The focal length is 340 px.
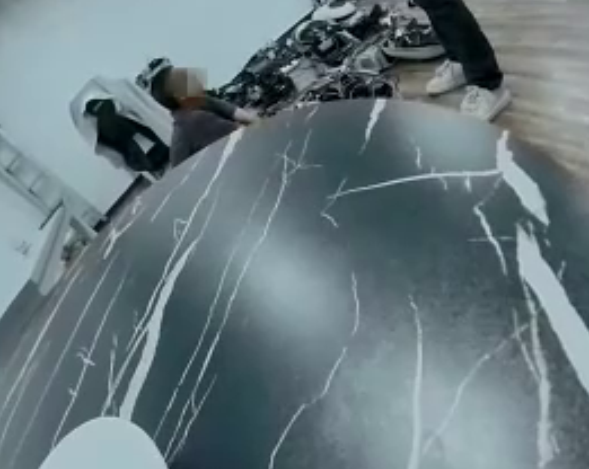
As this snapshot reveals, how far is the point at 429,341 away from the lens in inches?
4.82

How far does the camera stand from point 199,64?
4.182 m

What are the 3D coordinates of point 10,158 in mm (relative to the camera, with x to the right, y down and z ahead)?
(-3259, -1162, 3283)

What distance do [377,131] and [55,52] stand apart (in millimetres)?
4597

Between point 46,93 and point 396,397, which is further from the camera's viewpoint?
point 46,93

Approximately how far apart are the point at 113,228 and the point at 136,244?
0.510 ft

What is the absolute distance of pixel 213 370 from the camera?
6.36 inches

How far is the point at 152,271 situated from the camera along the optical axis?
28.9cm

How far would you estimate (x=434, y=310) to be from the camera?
5.16 inches

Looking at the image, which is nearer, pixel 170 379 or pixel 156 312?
pixel 170 379

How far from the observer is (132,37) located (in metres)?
3.717

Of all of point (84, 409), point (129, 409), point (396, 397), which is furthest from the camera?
point (84, 409)

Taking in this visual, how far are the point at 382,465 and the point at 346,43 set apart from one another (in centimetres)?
313.2

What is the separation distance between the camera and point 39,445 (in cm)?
19.1

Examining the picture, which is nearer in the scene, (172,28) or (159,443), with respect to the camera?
(159,443)

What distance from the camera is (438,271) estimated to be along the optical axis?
0.142 m

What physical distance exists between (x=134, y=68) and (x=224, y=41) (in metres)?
1.164

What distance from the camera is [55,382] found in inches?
9.88

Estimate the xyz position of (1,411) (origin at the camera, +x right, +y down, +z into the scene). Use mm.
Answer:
(-375, 217, 290)

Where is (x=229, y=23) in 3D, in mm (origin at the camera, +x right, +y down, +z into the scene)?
(-646, -2682, 4221)

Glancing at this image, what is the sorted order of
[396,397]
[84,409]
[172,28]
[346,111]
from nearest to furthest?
[396,397], [84,409], [346,111], [172,28]

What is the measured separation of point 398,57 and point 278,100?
121.2 cm
